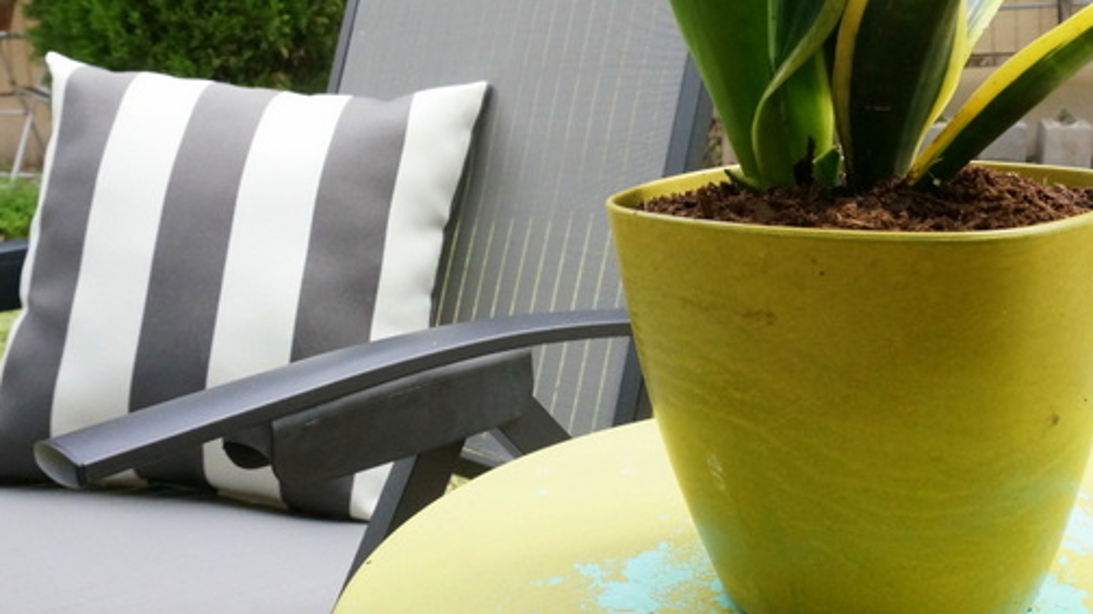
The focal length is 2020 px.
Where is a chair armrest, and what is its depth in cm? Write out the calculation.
Pixel: (311, 393)
Endpoints: (42, 463), (619, 311)
Size in the image = sqrt((619 - 42)**2 + (463 - 311)**2) = 597 px
Physical size ~ 35.5 cm
Depth = focal length * physical size / size in the image = 2020 * 35.5 / 597 = 120.1 cm
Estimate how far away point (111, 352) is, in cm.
171.7
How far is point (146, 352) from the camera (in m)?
1.706
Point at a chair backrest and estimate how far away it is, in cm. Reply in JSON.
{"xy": [536, 29], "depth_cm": 189.1}
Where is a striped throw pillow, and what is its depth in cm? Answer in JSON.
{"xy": [215, 254], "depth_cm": 172.3}
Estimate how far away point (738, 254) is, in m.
0.883
